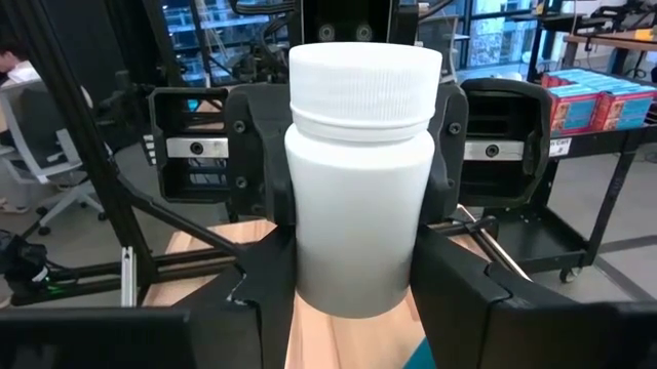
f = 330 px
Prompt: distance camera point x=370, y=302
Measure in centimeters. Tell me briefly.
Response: In this image, the depth of point x=370, y=302 is roughly 9.5 cm.

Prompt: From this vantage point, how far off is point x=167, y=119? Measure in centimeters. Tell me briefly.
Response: Looking through the camera, point x=167, y=119 is about 16.6 cm away.

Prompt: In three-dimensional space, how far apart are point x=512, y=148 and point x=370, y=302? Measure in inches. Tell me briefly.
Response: Going straight from point x=512, y=148 to point x=370, y=302 covers 4.4 in.

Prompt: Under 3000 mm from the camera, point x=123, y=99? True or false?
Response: True

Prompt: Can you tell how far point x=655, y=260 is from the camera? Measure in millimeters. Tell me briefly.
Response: Measured from the camera, point x=655, y=260 is 1738 mm away.

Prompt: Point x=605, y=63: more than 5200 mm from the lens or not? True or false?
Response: False

